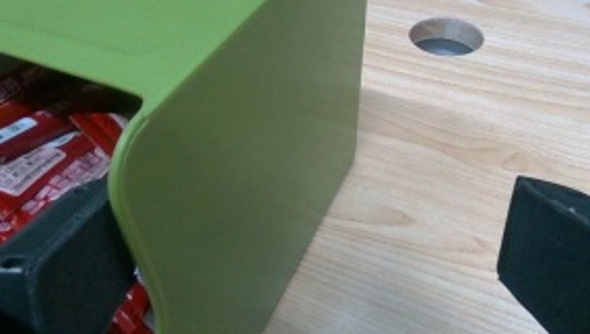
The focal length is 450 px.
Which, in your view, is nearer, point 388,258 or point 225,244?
point 225,244

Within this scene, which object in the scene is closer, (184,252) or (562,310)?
(562,310)

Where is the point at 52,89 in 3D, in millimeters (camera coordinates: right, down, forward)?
(-94, -30, 170)

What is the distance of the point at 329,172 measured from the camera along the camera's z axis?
201 millimetres

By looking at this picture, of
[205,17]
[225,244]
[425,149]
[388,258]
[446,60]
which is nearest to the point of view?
[205,17]

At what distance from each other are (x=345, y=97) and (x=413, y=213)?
6.9 centimetres

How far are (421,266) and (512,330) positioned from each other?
0.137 ft

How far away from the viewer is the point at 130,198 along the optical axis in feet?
0.247

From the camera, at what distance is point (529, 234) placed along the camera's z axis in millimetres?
87

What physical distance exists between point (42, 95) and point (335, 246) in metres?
0.138

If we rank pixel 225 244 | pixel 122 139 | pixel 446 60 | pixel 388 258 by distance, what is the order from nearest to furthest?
pixel 122 139, pixel 225 244, pixel 388 258, pixel 446 60

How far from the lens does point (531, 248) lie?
0.284 ft

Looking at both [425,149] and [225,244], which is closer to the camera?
[225,244]

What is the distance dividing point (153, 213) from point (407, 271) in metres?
0.142

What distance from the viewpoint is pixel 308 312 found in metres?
0.186

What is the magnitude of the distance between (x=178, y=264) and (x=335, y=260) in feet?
0.371

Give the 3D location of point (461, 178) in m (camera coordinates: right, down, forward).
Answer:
(0.085, 0.006, 0.233)

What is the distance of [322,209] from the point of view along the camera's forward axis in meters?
0.210

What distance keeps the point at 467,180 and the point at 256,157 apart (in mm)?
146

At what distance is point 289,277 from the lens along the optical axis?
192 mm

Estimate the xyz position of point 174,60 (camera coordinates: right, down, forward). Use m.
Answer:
(-0.024, -0.021, 0.088)

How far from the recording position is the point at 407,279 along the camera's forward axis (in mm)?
195

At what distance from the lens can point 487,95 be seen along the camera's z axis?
0.277 m
